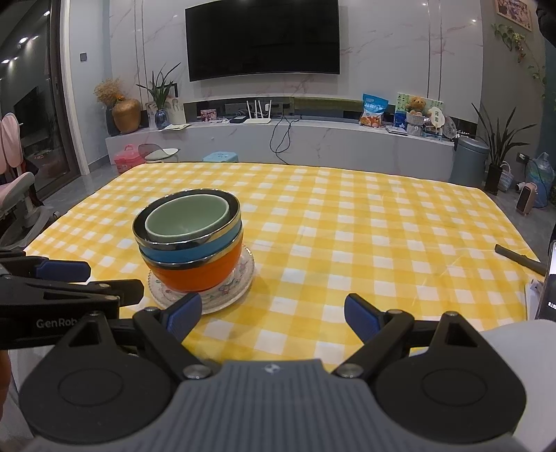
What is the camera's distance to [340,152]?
1720 millimetres

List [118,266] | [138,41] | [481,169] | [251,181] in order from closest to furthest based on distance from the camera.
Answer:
[118,266], [251,181], [481,169], [138,41]

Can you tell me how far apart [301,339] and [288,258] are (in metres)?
0.142

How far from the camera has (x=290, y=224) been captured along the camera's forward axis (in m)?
0.458

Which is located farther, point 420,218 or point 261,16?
point 261,16

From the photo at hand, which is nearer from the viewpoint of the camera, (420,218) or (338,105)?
(420,218)

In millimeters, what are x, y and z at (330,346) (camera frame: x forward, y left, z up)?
(256, -61, -121)

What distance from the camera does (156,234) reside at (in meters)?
0.243

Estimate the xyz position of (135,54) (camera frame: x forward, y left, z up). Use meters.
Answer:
(1.790, 1.327, 1.727)

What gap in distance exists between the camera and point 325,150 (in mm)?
1742

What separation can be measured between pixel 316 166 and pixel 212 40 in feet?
4.269

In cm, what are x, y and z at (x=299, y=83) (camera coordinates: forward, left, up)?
(173.3, -19.5, 113.6)

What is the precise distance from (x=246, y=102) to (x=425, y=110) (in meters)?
1.396

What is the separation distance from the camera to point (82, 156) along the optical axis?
2.048 meters

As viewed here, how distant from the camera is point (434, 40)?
4.023 feet

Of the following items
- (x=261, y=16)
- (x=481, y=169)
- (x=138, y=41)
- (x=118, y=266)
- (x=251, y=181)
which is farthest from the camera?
(x=138, y=41)

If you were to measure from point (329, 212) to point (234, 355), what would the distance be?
326 mm

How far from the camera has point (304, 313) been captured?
0.298 meters

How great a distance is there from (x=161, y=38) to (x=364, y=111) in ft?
6.141

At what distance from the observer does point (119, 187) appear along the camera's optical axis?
0.662 metres

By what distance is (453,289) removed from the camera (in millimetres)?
304

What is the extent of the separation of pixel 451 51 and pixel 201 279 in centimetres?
220.8

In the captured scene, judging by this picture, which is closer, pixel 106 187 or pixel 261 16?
pixel 106 187
